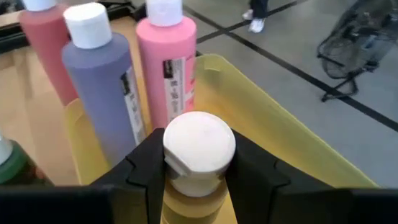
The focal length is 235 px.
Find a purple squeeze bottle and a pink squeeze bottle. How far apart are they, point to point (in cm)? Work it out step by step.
Purple squeeze bottle: at (105, 86), depth ≈ 17.0 cm
Pink squeeze bottle: at (170, 57), depth ≈ 18.4 cm
Difference in the image plane ≈ 5.2 cm
Depth difference = 18.4 - 17.0 = 1.4 cm
Straight-line distance = sqrt(difference in the image plane^2 + depth difference^2) = sqrt(5.2^2 + 1.4^2) = 5.4 cm
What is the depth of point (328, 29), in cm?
205.1
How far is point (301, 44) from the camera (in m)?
1.912
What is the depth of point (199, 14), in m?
2.396
